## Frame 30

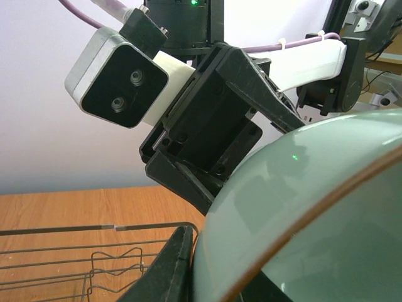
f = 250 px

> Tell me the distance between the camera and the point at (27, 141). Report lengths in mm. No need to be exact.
Roughly 628 mm.
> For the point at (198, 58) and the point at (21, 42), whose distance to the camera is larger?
The point at (21, 42).
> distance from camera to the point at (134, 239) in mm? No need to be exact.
The point at (134, 239) sits about 548 mm away.
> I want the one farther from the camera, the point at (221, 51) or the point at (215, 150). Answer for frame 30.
Farther: the point at (215, 150)
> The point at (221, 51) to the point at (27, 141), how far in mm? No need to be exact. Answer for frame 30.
roughly 662 mm
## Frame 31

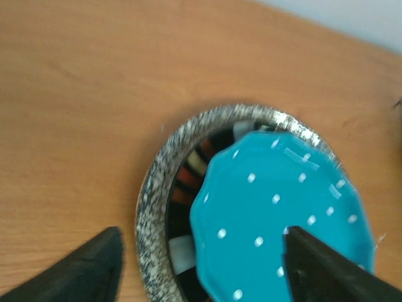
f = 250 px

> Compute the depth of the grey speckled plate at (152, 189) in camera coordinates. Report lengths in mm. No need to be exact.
Depth: 227 mm.
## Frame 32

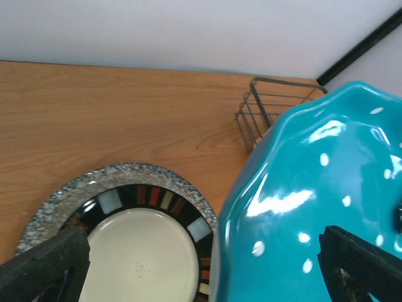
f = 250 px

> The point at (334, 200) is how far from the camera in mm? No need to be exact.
Somewhere near 147 mm.
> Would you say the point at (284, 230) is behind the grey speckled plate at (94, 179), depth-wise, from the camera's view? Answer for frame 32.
no
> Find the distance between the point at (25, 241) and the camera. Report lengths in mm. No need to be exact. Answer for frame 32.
It's about 275 mm away.
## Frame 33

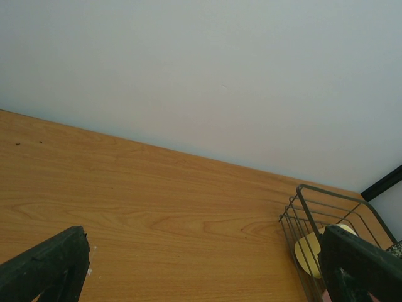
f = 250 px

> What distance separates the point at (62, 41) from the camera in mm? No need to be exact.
Somewhere near 405 mm.
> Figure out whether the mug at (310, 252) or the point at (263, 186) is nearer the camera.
The mug at (310, 252), it seems.
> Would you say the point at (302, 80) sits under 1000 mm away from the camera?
yes
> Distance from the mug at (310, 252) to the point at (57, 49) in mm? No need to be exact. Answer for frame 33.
Approximately 597 mm.
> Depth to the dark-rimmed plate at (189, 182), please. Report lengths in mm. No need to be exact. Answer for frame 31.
Its depth is about 223 mm.
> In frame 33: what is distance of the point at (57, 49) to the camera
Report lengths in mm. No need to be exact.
The point at (57, 49) sits about 412 mm away.
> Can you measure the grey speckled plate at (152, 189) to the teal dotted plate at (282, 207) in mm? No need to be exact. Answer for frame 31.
Around 131 mm, point to point.
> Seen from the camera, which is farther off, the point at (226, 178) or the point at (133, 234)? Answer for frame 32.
That's the point at (226, 178).
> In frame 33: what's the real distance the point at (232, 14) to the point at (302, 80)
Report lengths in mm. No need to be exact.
roughly 216 mm
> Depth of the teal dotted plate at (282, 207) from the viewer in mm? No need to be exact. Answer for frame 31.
Approximately 247 mm.
